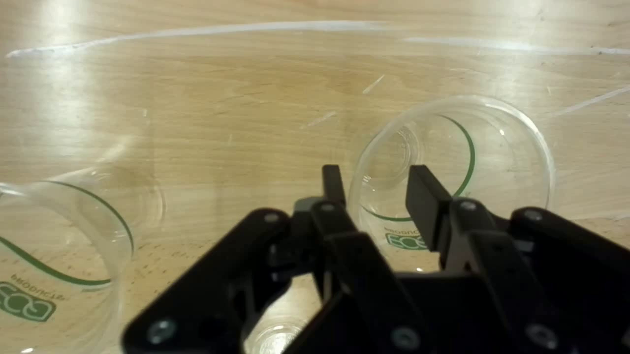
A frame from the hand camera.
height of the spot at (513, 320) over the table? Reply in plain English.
The spot at (513, 320) is 19.6 centimeters above the table.
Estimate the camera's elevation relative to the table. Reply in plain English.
The lens's height over the table is 25.1 centimeters.
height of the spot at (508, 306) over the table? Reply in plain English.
Relative to the table, the height of the spot at (508, 306) is 19.2 centimeters.
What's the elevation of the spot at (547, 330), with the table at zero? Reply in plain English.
Relative to the table, the height of the spot at (547, 330) is 19.9 centimeters.
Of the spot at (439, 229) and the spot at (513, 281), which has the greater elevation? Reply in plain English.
The one that's higher is the spot at (513, 281).
